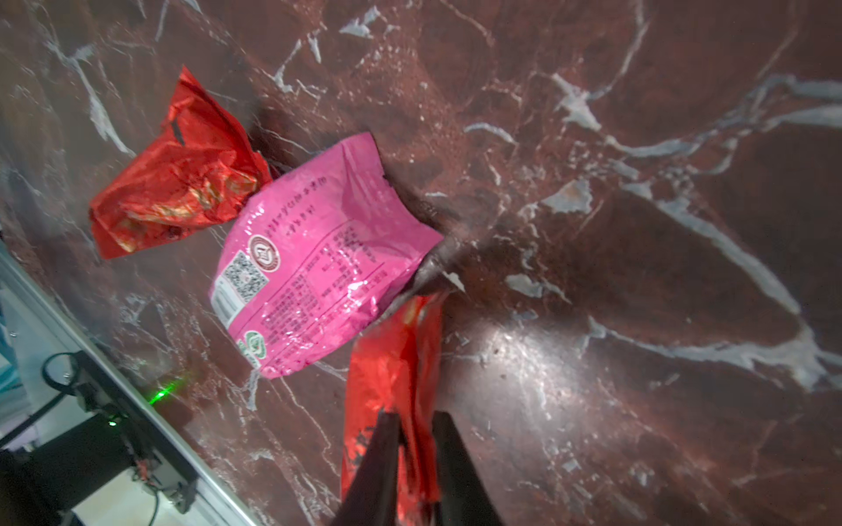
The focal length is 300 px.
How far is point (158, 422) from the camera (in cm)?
29.8
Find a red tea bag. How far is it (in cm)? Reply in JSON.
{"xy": [185, 187], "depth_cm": 13.4}
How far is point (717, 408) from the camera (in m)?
0.093
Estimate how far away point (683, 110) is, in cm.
7.8
